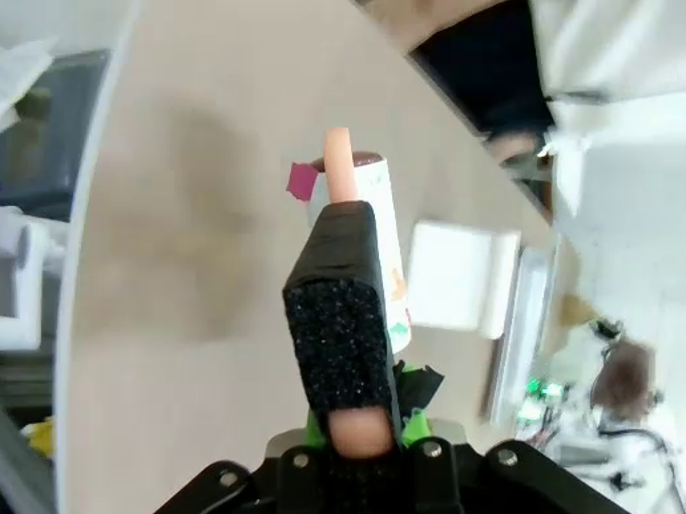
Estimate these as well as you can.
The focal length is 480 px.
[request] Need depth of the surface at (267, 64) from the camera. Use cm. A rough figure will do. Just the number.
[reply] 29
[request] Depth comparison between the surface at (633, 407) and the surface at (488, 215): which is farther?
[reply] surface at (633, 407)
[request] Work out how far the surface at (299, 484) is from the camera's viewpoint. Use cm. A rough figure will do. Just the number.
[reply] 10
[request] How much farther away does the surface at (597, 322) sit than the surface at (676, 121), in cm? A rough figure will do. Just the number.
[reply] 165
[request] In this picture, how far from the camera is the surface at (525, 97), in cm? A rough figure will do. Just the number.
[reply] 69
[request] Work out how far the surface at (676, 121) is from the surface at (525, 97). Use cm. A rough figure will do. Just the number.
[reply] 24
